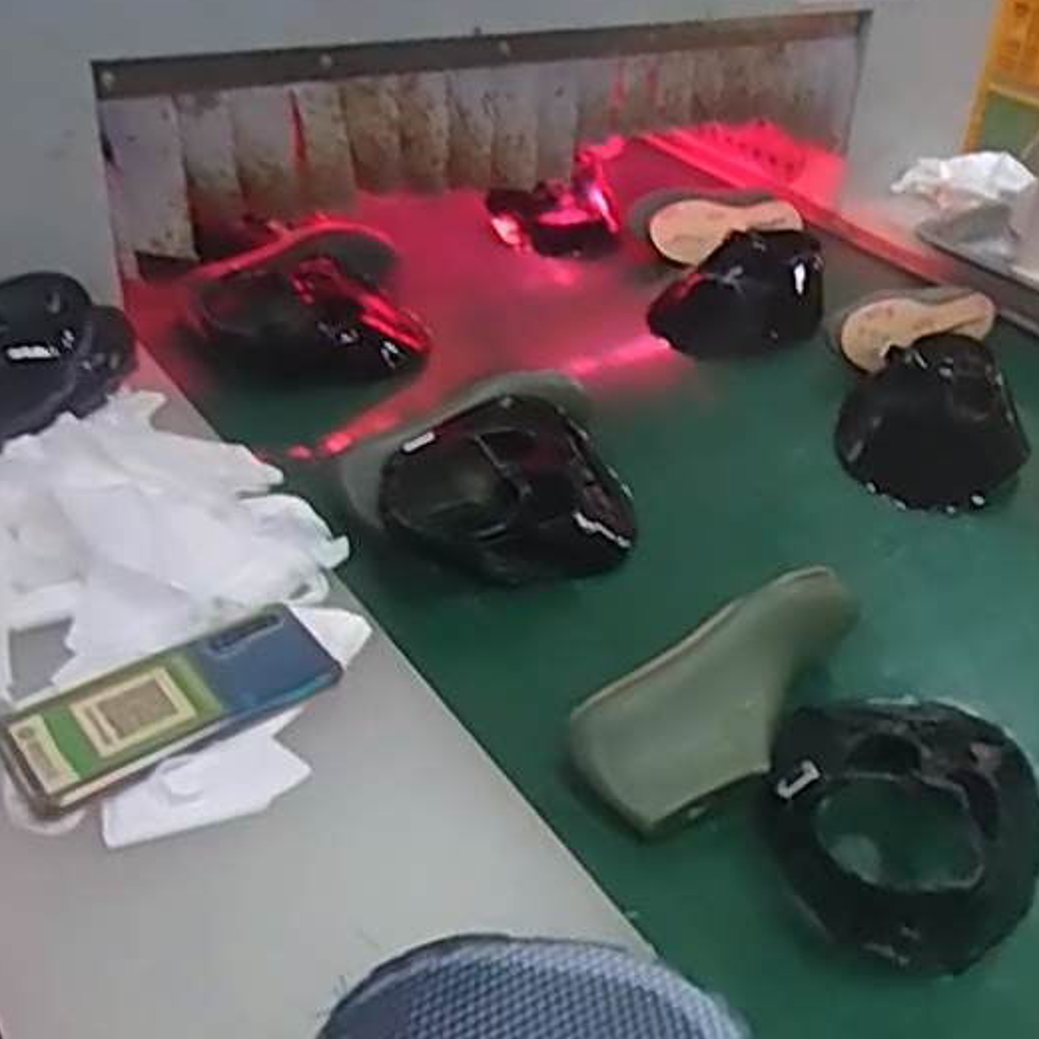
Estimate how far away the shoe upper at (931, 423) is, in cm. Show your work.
Endpoints: (832, 438), (1027, 438)
Real span ≈ 17.4 cm
Apparent span = 1027 − 832 = 195 px
Focal length ≈ 1190 px
Distance = focal length × real span ÷ apparent span = 1190 × 17.4 ÷ 195 = 106.2 cm
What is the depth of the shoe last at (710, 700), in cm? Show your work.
Endpoints: (583, 782), (856, 600)
Real span ≈ 20.1 cm
Apparent span = √((856 − 583)² + (782 − 600)²) = 328 px
Distance = focal length × real span ÷ apparent span = 1190 × 20.1 ÷ 328 = 72.9 cm
